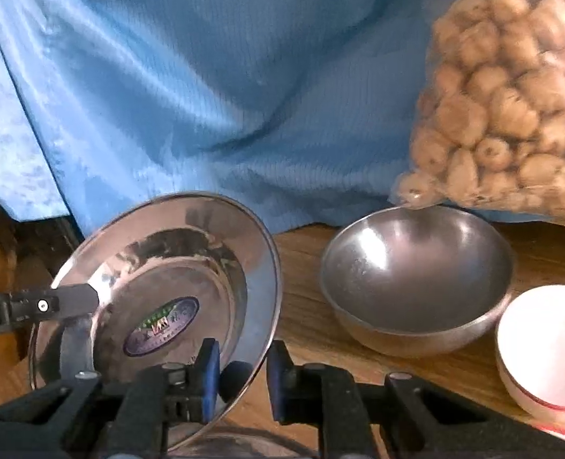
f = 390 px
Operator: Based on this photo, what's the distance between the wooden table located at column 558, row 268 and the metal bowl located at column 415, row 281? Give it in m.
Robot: The distance is about 0.13 m.
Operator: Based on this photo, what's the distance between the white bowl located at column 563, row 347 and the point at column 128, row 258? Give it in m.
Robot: The distance is about 0.27 m.
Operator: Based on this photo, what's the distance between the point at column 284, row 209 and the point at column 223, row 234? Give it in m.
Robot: The distance is about 0.19 m.
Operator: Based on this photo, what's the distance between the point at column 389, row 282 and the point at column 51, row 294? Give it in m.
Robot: The distance is about 0.21 m.
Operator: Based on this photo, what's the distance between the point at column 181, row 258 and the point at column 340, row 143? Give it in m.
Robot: The distance is about 0.20 m.
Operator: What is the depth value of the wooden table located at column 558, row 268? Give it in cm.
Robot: Roughly 26 cm.
